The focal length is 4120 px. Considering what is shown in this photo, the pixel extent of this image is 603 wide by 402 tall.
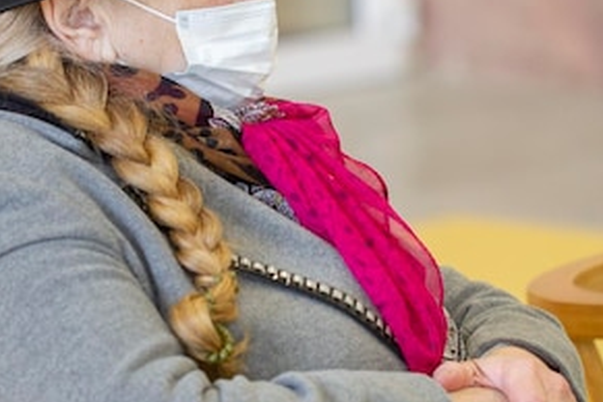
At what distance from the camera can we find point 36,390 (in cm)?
326

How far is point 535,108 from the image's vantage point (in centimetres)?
1336

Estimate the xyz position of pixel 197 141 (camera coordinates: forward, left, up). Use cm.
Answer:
(376, 9, 5)

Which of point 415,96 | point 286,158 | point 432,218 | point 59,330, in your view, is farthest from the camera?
point 415,96

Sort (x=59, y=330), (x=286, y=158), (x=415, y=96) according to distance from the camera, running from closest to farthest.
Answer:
(x=59, y=330), (x=286, y=158), (x=415, y=96)

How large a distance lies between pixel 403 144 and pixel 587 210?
1.75 m

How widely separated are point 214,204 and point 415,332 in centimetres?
22

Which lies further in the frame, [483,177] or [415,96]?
[415,96]

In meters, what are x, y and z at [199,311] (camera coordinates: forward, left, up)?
(3.41, 0.08, -0.09)

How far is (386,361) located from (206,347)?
34 cm

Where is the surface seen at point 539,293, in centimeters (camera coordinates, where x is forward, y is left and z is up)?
(431, -25, -10)

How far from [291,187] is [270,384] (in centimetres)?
48

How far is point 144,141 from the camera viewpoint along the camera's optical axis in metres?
3.58

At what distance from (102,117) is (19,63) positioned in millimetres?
160

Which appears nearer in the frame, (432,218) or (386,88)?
(432,218)

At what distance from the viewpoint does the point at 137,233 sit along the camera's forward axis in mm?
3502

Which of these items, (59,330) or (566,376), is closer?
(59,330)

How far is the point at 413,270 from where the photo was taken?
3826 mm

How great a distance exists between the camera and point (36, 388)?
10.7 ft

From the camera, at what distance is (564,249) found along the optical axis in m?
9.80

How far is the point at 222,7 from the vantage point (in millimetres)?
3773

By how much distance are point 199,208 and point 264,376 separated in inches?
6.1

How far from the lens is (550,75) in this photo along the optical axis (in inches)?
554
